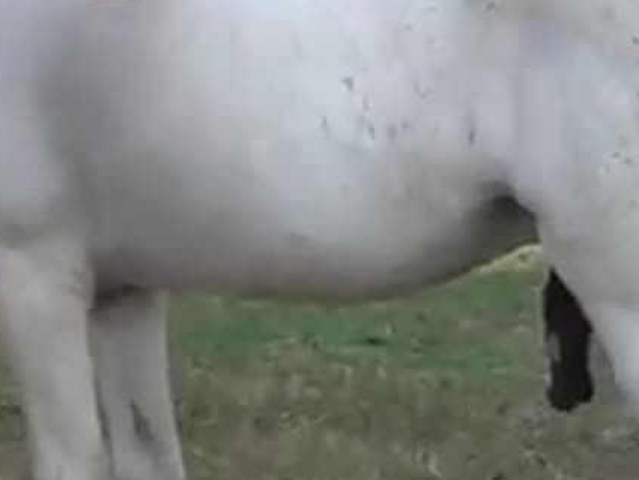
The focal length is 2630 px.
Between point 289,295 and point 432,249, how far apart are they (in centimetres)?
28

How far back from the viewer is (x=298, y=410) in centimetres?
657

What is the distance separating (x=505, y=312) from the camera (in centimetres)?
777

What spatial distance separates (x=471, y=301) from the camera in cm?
795

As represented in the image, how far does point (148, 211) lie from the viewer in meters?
4.14

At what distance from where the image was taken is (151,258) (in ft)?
13.8

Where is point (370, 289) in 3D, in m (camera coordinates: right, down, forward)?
(0.08, 0.08, 4.11)

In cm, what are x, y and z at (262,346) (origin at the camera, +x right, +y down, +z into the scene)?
(-16, 30, 734)

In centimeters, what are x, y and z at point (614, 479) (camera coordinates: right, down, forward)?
(65, 53, 586)

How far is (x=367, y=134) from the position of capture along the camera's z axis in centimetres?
394

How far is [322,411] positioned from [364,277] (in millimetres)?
2487

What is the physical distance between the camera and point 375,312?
25.6 ft

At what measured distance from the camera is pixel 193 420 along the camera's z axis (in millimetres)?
6502

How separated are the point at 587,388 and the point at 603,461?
1.49 m

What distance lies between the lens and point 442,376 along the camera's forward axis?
22.6ft

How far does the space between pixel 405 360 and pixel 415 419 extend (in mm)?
704

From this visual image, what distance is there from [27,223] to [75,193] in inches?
3.5
